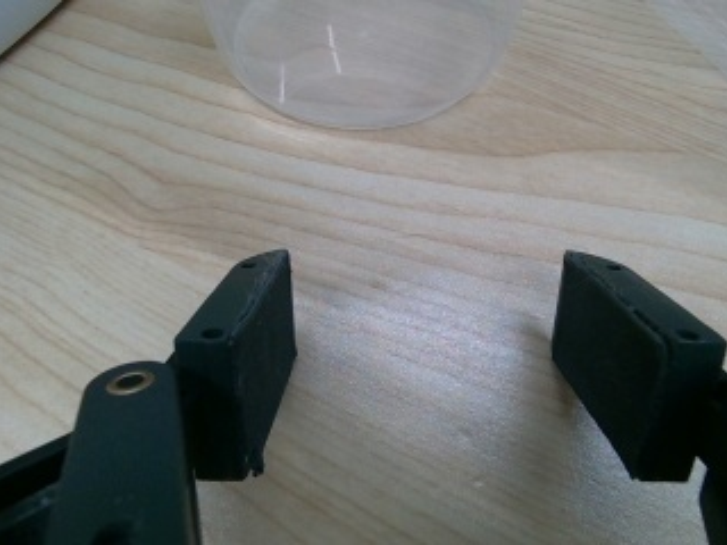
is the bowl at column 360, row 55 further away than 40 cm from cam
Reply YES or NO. NO
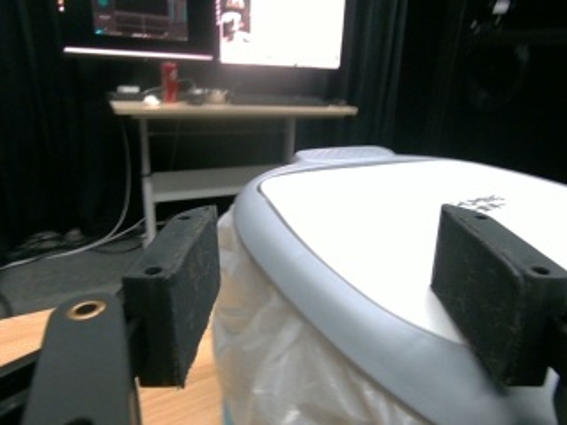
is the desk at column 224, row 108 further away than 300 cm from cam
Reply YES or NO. NO
